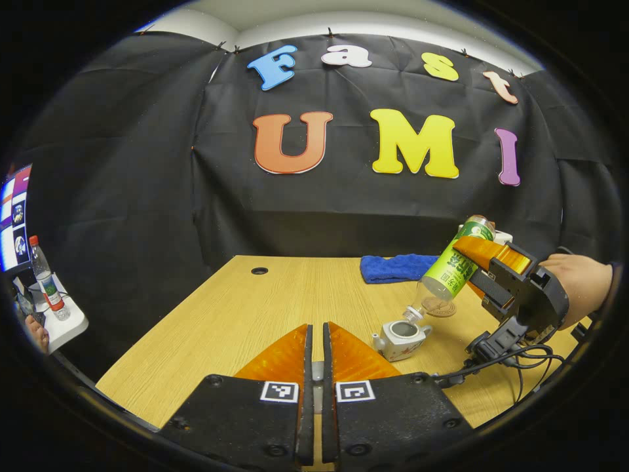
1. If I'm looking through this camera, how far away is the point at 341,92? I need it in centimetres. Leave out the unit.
65.9
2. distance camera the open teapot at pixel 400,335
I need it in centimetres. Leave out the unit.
25.9
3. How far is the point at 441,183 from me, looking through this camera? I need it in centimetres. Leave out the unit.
65.8
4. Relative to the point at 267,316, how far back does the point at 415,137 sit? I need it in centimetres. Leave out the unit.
25.9
